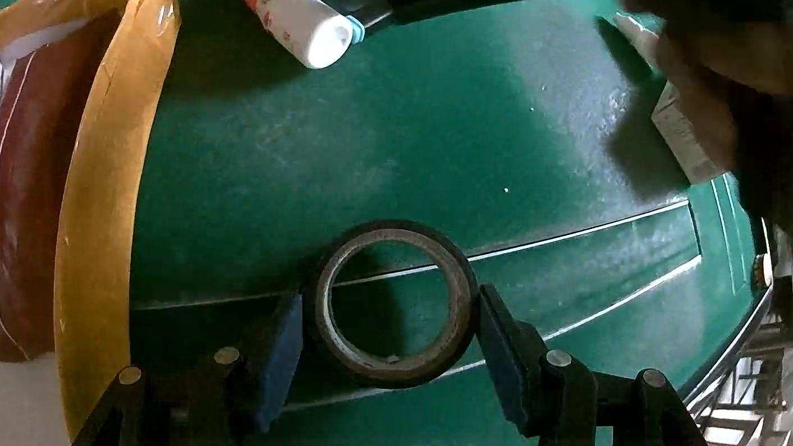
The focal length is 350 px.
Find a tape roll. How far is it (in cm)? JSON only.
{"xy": [393, 372], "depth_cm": 9.7}
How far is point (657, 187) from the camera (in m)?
0.188
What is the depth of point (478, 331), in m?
0.103
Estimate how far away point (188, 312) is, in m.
0.112
